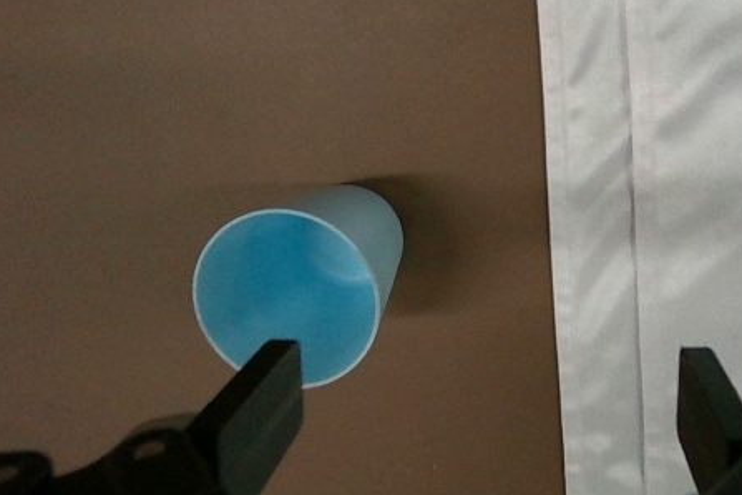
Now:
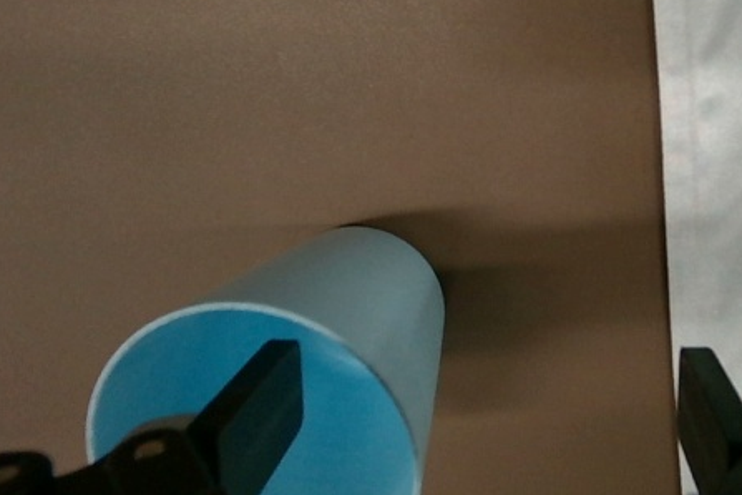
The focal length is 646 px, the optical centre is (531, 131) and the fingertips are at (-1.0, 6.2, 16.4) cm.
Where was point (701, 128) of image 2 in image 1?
[569, 127]
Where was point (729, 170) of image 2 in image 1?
[587, 154]
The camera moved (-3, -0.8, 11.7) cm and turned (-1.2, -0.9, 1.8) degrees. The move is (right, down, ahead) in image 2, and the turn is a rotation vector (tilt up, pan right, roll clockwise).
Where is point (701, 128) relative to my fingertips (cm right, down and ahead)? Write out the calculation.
Same point in image 1: (569, 127)
Lens distortion: small
Without the rotation = (569, 127) rotated by (1.2, 0.9, -1.8) degrees = (579, 112)
Parallax in x = 579 - 701 = -122 px
Pixels from centre = 579 - 531 = 48 px
Depth = (focal length * move right - pixels from centre * move ahead) / parallax = (646 * (-3) - 48 * 11.7) / (-122) = (-1938 - 561.6) / (-122) = -2499.6 / (-122) = 20.5 cm
Right of the camera = (x - centre x) * depth / focal length = (701 - 531) * 20.5 / 646 = 5.4 cm
Down from the camera = (y - centre y) * depth / focal length = (128 - 131) * 20.5 / 646 = -0.1 cm
Offset = (right, down, depth) - fingertips = (5.4, -0.1, 20.5) - (-1.0, 6.2, 16.4) = (6.4, -6.3, 4.1) cm
Would closing now pinch that exact spot? no
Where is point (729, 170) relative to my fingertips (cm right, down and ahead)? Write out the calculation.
Same point in image 1: (587, 154)
Lens distortion: small
Without the rotation = (587, 154) rotated by (1.2, 0.9, -1.8) degrees = (598, 139)
Parallax in x = 598 - 729 = -131 px
Pixels from centre = 598 - 531 = 67 px
Depth = (focal length * move right - pixels from centre * move ahead) / parallax = (646 * (-3) - 67 * 11.7) / (-131) = (-1938 - 783.9) / (-131) = -2721.9 / (-131) = 20.8 cm
Right of the camera = (x - centre x) * depth / focal length = (729 - 531) * 20.8 / 646 = 6.4 cm
Down from the camera = (y - centre y) * depth / focal length = (170 - 131) * 20.8 / 646 = 1.3 cm
Offset = (right, down, depth) - fingertips = (6.4, 1.3, 20.8) - (-1.0, 6.2, 16.4) = (7.4, -4.9, 4.4) cm
Would closing now pinch that exact spot? no
